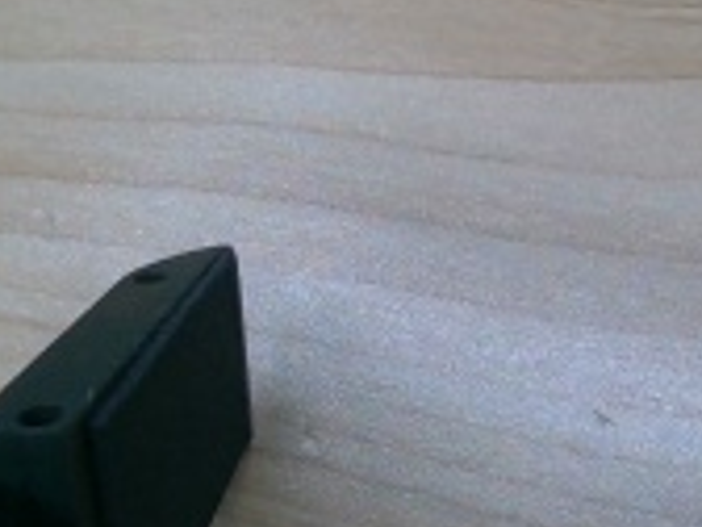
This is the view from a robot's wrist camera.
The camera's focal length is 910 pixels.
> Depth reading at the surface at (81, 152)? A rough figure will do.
13 centimeters
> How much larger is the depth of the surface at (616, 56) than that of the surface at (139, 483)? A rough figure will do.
6 centimeters
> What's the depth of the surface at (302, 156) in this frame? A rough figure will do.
12 centimeters
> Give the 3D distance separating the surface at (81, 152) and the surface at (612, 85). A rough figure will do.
7 centimeters
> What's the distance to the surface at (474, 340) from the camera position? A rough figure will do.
11 centimeters
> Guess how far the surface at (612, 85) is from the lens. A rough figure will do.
12 centimeters
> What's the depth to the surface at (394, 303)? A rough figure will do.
11 centimeters
